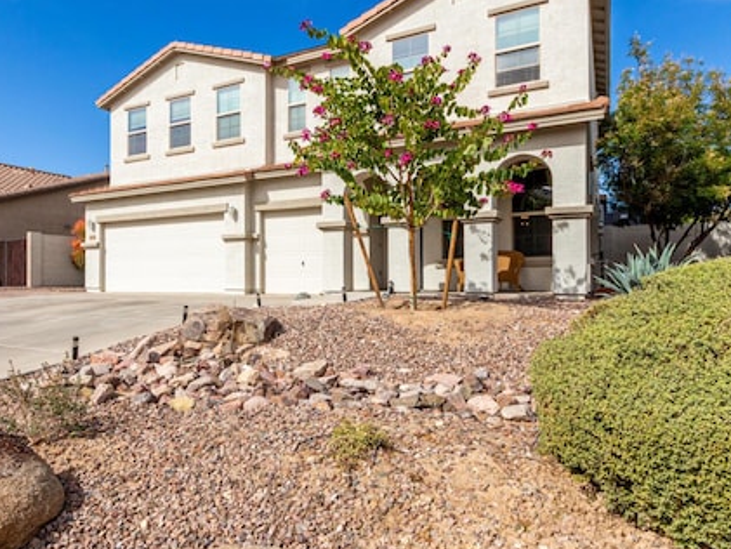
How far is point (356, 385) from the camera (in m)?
4.984
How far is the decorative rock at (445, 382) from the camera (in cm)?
498.8
